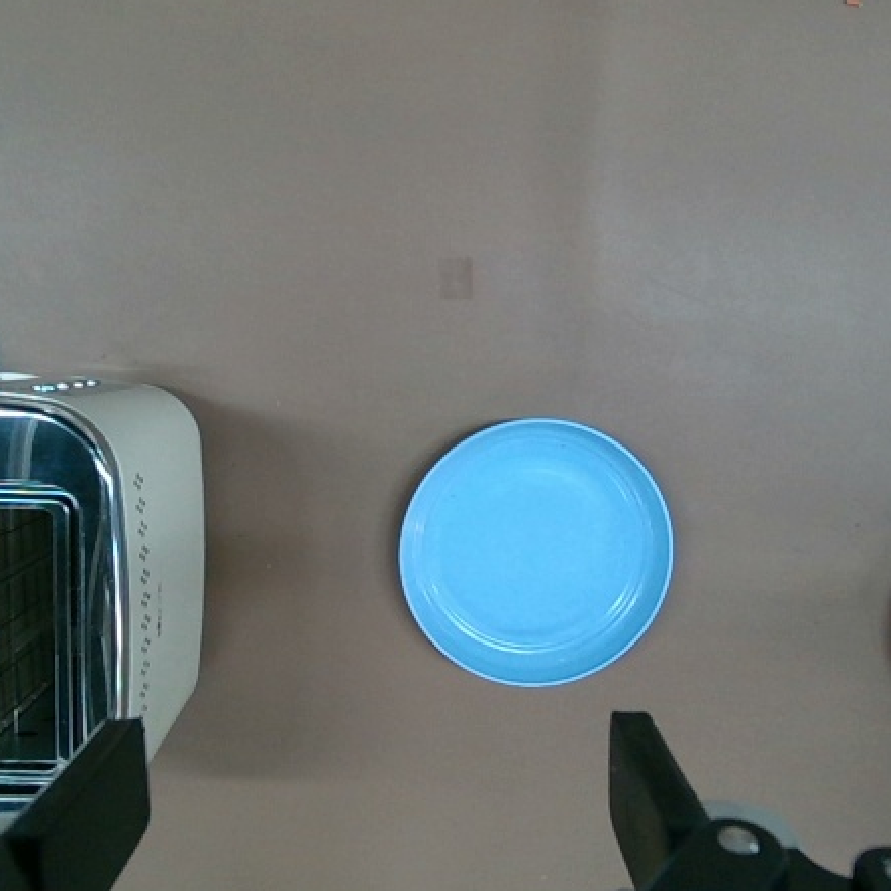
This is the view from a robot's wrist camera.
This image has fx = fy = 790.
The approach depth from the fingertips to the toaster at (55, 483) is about 22 centimeters.
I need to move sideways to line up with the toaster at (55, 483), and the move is 18 centimeters left.
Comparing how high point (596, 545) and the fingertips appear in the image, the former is higher.
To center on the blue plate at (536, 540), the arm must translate right.
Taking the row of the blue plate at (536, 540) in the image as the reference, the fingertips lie below it.
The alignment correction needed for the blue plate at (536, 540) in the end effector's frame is 9 centimeters right and 5 centimeters down.
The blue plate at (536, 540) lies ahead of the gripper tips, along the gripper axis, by 41 centimeters.
